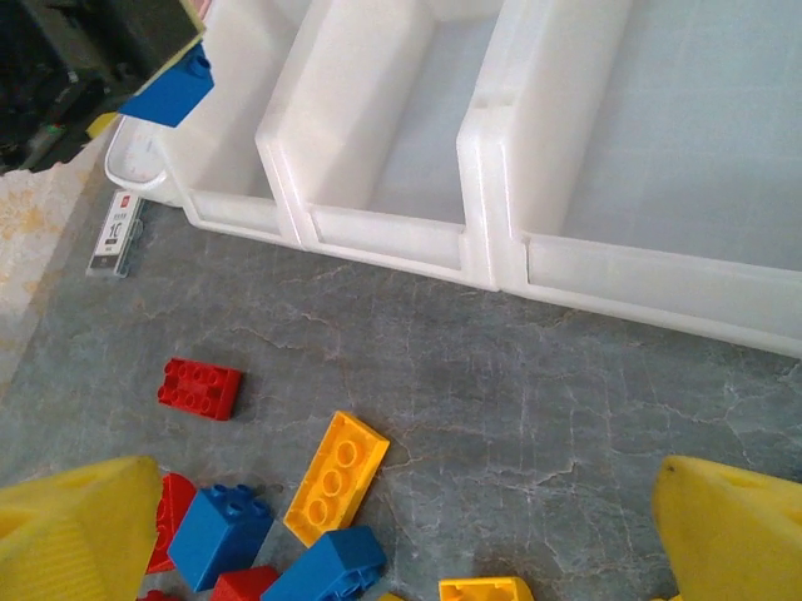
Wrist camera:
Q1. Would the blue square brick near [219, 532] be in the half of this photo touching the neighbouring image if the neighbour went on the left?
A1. yes

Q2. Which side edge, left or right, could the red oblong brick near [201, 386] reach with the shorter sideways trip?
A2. left

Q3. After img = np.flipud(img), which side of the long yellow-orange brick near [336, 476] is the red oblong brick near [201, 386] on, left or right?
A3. left

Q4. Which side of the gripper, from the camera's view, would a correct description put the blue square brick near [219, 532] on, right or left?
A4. left

